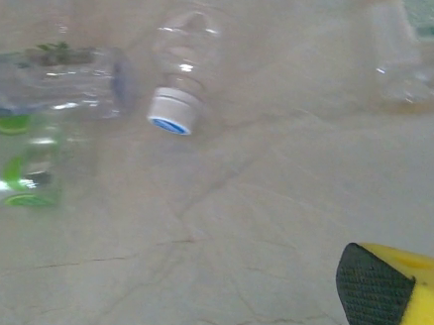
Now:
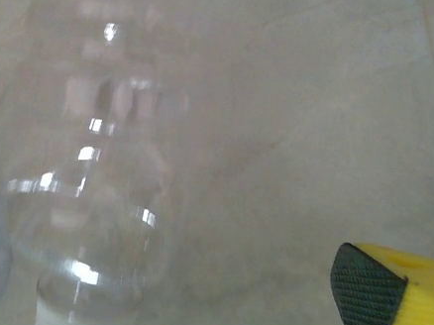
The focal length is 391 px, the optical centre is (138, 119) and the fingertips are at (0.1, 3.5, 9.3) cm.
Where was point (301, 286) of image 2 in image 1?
[279, 120]
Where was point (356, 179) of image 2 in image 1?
[314, 78]
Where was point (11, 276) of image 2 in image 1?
[137, 102]
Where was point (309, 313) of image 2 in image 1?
[281, 132]
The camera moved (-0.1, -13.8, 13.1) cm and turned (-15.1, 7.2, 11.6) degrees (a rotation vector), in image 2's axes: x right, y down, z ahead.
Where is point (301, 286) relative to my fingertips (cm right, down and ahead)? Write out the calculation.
Same point in image 1: (279, 120)
Lens distortion: small
Without the rotation = (279, 120) rotated by (15.1, -7.2, -11.6) degrees = (217, -7)
Disparity in y = -7 - 286 = -293 px
Pixels from centre = -7 - 119 = -126 px
Depth = (focal length * move down - pixels from centre * move ahead) / disparity = (391 * (-13.8) - (-126) * 13.1) / (-293) = (-5395.8 - (-1650.6)) / (-293) = -3745.2 / (-293) = 12.8 cm
Right of the camera = (x - centre x) * depth / focal length = (301 - 138) * 12.8 / 391 = 5.3 cm
Down from the camera = (y - centre y) * depth / focal length = (286 - 119) * 12.8 / 391 = 5.5 cm
Offset = (right, down, depth) - fingertips = (5.3, 5.5, 12.8) - (0.1, 3.5, 9.3) = (5.2, 2.0, 3.5) cm
Is that point where the fingertips would close? no
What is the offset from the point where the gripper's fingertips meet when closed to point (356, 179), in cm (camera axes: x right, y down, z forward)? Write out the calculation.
Same point in image 1: (314, 78)
Lens distortion: small
Without the rotation = (314, 78) rotated by (15.1, -7.2, -11.6) degrees = (246, -58)
Disparity in y = -58 - 179 = -237 px
Pixels from centre = -58 - 119 = -177 px
Depth = (focal length * move down - pixels from centre * move ahead) / disparity = (391 * (-13.8) - (-177) * 13.1) / (-237) = (-5395.8 - (-2318.7)) / (-237) = -3077.1 / (-237) = 13.0 cm
Right of the camera = (x - centre x) * depth / focal length = (356 - 138) * 13.0 / 391 = 7.2 cm
Down from the camera = (y - centre y) * depth / focal length = (179 - 119) * 13.0 / 391 = 2.0 cm
Offset = (right, down, depth) - fingertips = (7.2, 2.0, 13.0) - (0.1, 3.5, 9.3) = (7.1, -1.5, 3.7) cm
Is that point where the fingertips would close? no
